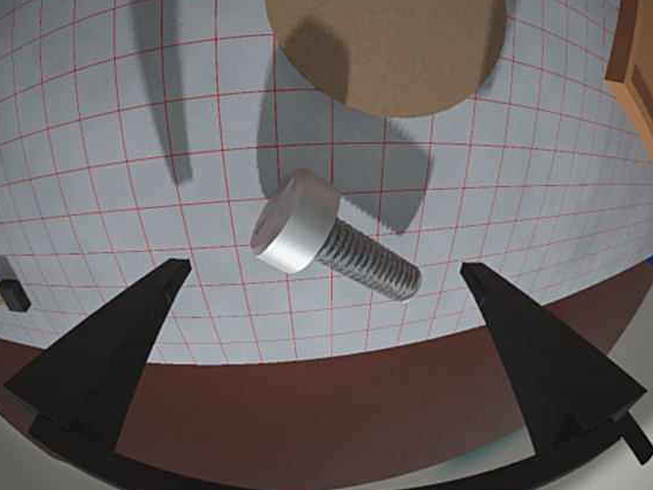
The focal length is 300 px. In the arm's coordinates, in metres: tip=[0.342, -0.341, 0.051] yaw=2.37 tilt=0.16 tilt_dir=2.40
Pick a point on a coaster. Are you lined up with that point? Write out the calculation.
Coaster: pixel (387, 17)
Going straight down, the gripper lands at: (317, 236)
Gap right in the image: about 0.021 m
Gap up in the image: about 0.078 m
Image right, in the arm's axes = (cos(yaw), sin(yaw)) = (cos(2.37), sin(2.37)) = (-0.717, 0.697)
Image up, in the arm's axes = (-sin(yaw), cos(yaw)) = (-0.697, -0.717)
Move = gap right * image right + gap up * image up = 0.021 * (-0.717, 0.697) + 0.078 * (-0.697, -0.717) = (-0.069, -0.041) m
Goal = tip + move = (0.342, -0.341) + (-0.069, -0.041) = (0.273, -0.382) m
Length of the move = sqrt((-0.069)^2 + (-0.041)^2) = 0.080 m
Lined up (within 0.02 m)? 0.080 >= 0.02, so no
